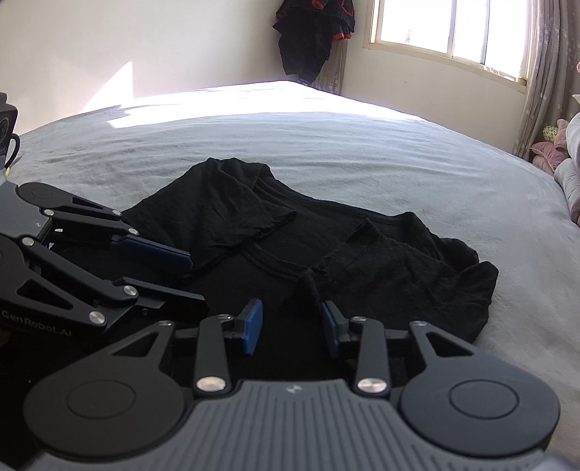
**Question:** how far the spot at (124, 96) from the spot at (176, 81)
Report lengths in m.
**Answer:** From the spot at (124, 96) to the spot at (176, 81) it is 0.38 m.

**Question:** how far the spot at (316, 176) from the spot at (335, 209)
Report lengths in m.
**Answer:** From the spot at (316, 176) to the spot at (335, 209) it is 0.10 m.

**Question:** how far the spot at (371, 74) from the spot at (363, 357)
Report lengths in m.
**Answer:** From the spot at (371, 74) to the spot at (363, 357) it is 2.53 m.

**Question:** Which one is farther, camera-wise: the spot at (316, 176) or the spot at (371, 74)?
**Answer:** As for the spot at (316, 176) and the spot at (371, 74), the farther away is the spot at (371, 74).

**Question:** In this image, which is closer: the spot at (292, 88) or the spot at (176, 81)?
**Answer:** Between the spot at (292, 88) and the spot at (176, 81), the lens is nearest to the spot at (292, 88).

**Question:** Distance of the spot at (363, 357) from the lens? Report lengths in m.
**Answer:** The spot at (363, 357) appears at a camera distance of 0.07 m.

